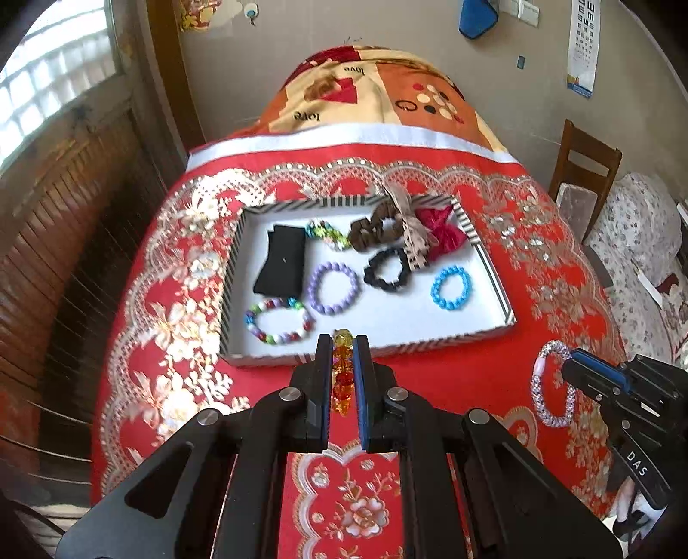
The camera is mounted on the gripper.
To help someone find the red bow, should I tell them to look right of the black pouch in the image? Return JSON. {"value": "yes"}
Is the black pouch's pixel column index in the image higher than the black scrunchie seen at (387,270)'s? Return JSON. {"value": "no"}
